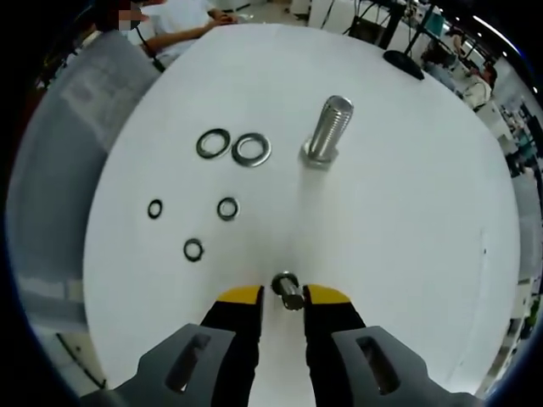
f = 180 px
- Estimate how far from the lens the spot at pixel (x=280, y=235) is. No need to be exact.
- Estimated at 135 mm.
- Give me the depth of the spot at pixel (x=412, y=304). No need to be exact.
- I'd say 119 mm.
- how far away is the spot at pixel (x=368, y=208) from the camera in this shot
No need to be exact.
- About 143 mm from the camera.
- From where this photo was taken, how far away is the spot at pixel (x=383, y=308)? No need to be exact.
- 119 mm, roughly.
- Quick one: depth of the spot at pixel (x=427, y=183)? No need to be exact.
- About 153 mm from the camera.
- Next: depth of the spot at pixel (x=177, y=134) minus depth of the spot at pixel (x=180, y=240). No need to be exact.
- About 28 mm.
